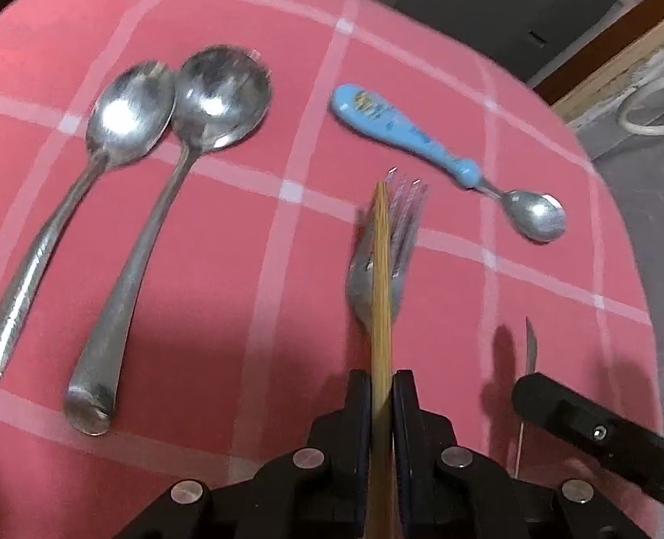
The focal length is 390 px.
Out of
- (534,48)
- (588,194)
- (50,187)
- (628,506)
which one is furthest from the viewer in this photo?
(534,48)

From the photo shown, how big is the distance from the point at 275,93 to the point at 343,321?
0.104m

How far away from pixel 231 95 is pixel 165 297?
82 mm

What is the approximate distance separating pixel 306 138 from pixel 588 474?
21.8cm

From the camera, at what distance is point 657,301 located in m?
0.509

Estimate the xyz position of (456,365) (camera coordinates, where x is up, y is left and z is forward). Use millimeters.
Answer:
(-40, -52, 156)

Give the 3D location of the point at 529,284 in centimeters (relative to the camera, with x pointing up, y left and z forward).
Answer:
(-0.8, -10.4, 19.0)

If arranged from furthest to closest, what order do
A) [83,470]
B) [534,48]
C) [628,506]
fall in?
[534,48] > [628,506] > [83,470]

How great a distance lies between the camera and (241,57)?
144 mm

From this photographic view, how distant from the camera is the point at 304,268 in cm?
14.7

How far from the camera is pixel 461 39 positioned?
0.869 meters

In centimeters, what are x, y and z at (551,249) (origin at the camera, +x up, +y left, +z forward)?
(1.3, -12.8, 20.6)

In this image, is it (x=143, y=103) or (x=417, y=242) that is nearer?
(x=143, y=103)

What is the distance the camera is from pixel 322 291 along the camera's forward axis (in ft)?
0.479

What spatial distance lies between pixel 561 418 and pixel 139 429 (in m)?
0.147

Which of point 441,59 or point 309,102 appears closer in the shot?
point 309,102

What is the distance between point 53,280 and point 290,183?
0.098 meters

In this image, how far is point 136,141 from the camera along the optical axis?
13.0 cm

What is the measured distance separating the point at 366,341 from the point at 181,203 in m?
0.086

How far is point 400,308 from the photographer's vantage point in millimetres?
156

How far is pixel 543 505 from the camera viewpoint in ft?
0.196

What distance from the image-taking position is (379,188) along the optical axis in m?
0.158

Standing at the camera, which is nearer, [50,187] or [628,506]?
[50,187]
